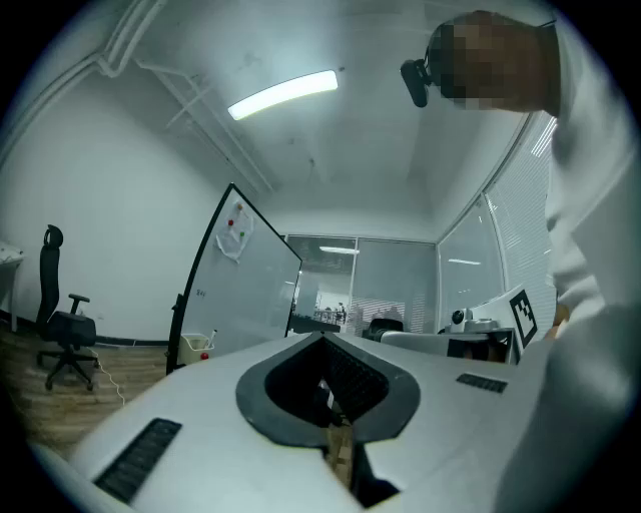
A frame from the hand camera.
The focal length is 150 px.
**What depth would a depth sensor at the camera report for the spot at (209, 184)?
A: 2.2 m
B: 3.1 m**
A

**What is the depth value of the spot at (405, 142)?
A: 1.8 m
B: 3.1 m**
A

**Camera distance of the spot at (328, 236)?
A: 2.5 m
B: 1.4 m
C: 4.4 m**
A

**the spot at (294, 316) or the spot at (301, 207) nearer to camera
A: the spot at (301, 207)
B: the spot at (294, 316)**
B

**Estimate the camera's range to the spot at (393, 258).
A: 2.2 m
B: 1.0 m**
A

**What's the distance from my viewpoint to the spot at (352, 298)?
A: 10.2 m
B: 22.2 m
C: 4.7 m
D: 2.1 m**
D

